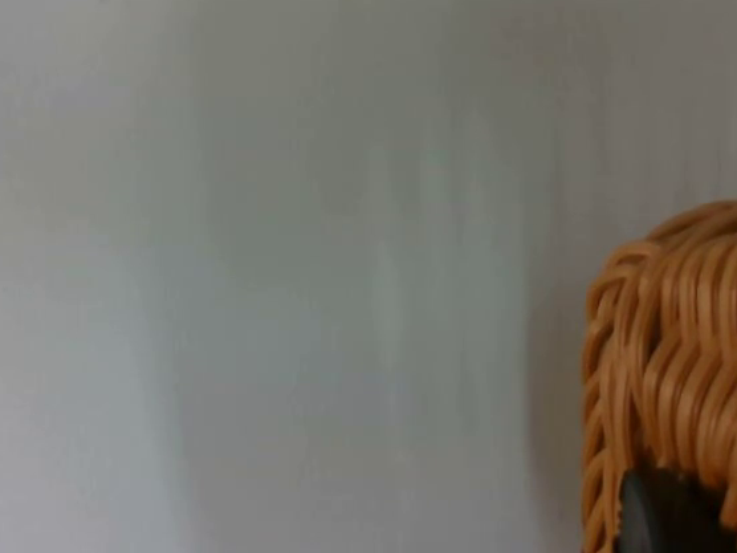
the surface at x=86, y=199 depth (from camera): 18 cm.
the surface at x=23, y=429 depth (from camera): 18 cm.
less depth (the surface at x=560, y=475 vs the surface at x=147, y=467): The surface at x=147, y=467.
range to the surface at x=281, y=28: 19 cm.
